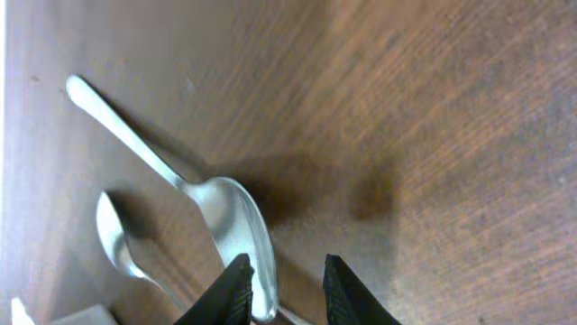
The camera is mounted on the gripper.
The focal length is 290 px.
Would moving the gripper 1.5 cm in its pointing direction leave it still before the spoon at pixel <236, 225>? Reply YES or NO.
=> YES
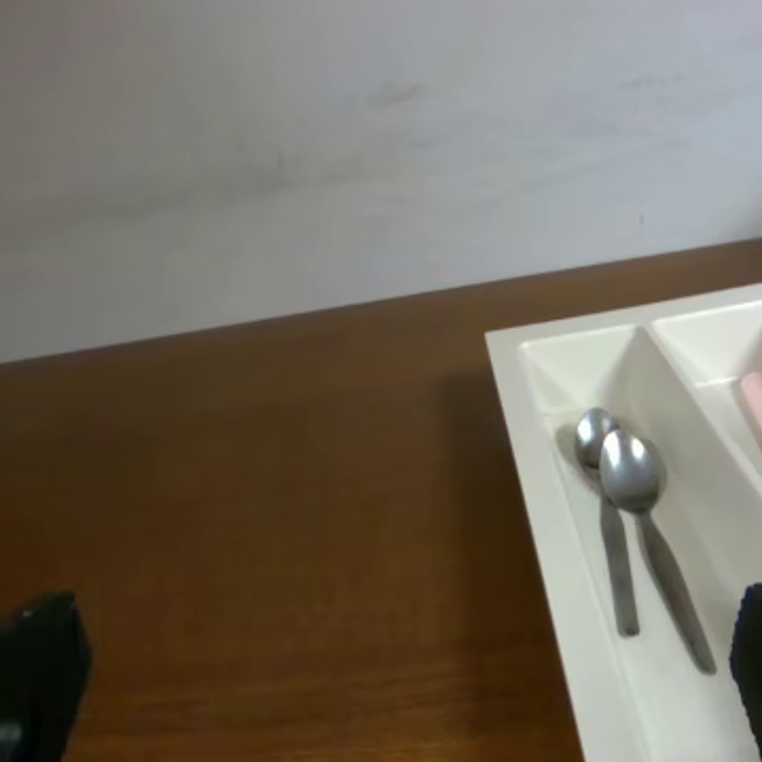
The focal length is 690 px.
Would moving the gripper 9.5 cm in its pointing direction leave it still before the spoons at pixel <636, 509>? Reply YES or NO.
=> YES
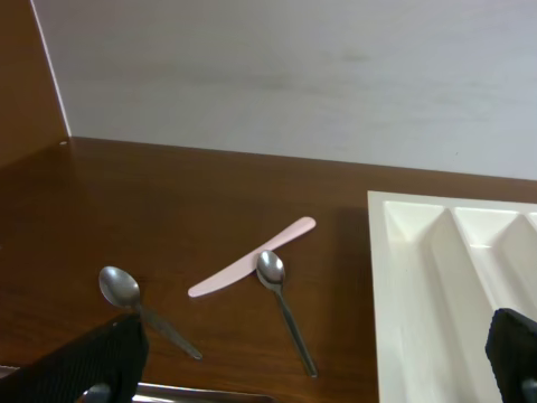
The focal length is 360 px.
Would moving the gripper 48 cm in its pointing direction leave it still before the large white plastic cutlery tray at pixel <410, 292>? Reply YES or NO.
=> NO
